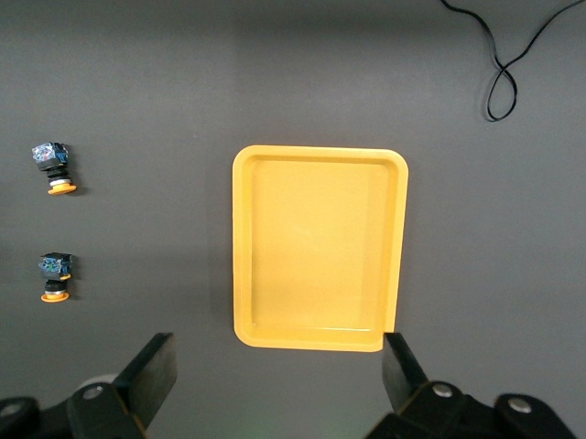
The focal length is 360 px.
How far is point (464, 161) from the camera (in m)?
0.55
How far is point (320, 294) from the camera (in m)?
0.60
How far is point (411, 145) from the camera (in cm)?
54.6
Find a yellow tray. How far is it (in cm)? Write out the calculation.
Position in the image: (320, 248)
Edge pixels: (314, 349), (321, 147)
Apparent span = √((321 - 314)² + (349 - 147)²) = 202 px
Physical span ≈ 33.3 cm
Distance from the camera = focal length × physical span / apparent span = 360 × 33.3 / 202 = 59.3 cm
